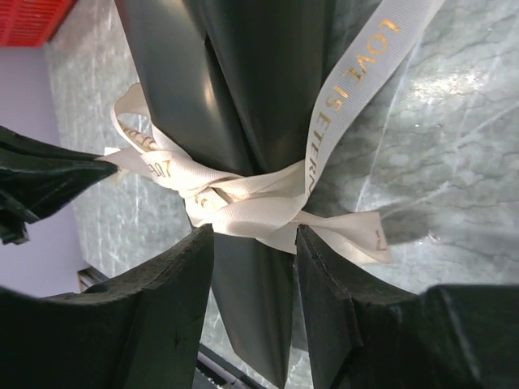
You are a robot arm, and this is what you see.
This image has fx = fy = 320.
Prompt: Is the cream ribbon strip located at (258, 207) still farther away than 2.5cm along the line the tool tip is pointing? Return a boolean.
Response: false

